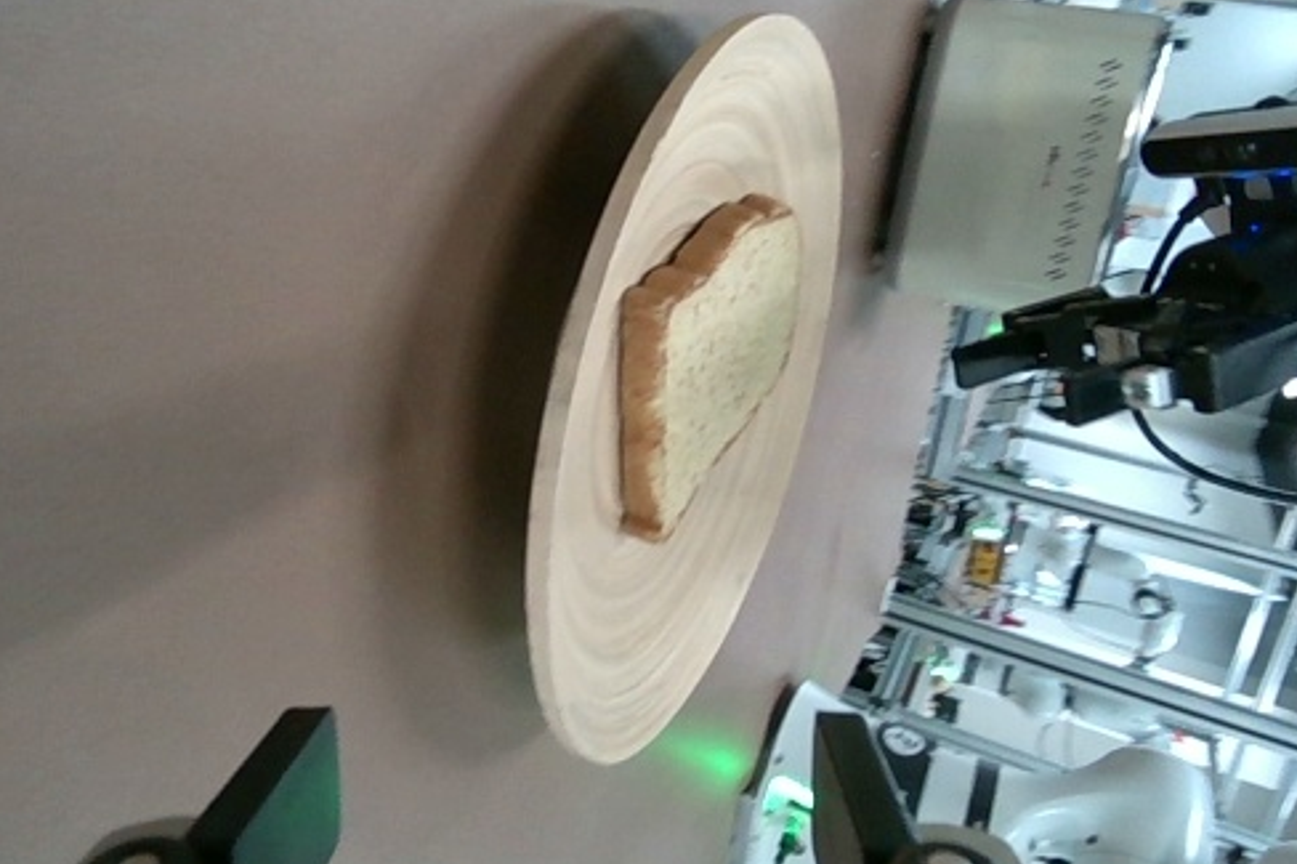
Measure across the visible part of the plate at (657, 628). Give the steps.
Physical size: about 27.6 cm
Edges: (588, 758), (773, 18)
Apparent size = sqrt((773 - 588)^2 + (758 - 18)^2) = 763 px
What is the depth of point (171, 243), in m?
0.206
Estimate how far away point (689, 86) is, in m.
0.309
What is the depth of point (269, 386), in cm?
24.1
